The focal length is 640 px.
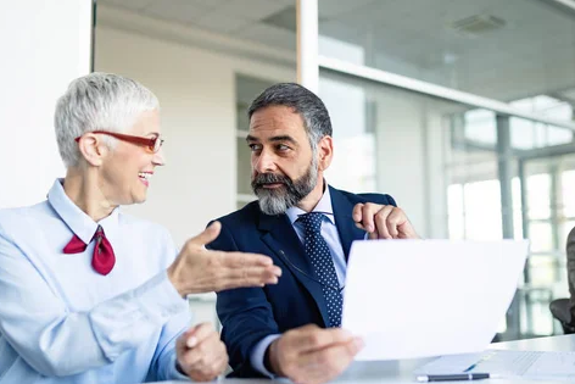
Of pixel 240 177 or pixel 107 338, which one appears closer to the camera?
pixel 107 338

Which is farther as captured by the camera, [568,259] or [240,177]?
[240,177]

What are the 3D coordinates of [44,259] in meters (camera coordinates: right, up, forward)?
(-0.54, -0.15, 1.41)

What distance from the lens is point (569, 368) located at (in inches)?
51.5

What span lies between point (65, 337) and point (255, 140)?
0.97 m

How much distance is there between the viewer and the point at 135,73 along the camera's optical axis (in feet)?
21.9

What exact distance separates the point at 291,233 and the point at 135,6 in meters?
5.08

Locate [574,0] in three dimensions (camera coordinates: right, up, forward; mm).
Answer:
(2177, 1451, 4859)

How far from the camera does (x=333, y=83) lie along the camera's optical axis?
10.4 ft

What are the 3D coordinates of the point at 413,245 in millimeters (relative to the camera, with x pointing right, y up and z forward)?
(219, -93, 1111)

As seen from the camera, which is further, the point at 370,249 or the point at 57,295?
the point at 57,295

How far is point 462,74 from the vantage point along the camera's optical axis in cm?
387

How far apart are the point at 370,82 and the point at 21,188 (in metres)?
1.86

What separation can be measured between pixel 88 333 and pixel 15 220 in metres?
0.38

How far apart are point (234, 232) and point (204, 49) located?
18.8 ft

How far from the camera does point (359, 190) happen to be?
10.5ft

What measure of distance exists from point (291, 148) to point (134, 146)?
58 cm

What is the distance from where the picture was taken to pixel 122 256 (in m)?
1.57

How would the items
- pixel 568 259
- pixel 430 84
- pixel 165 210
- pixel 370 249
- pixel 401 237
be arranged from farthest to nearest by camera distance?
pixel 165 210, pixel 430 84, pixel 568 259, pixel 401 237, pixel 370 249

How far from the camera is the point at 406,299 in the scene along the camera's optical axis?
114 cm

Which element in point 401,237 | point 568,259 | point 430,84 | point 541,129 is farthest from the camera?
point 541,129

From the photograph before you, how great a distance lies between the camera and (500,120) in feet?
13.5

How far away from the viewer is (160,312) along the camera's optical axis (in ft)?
3.95
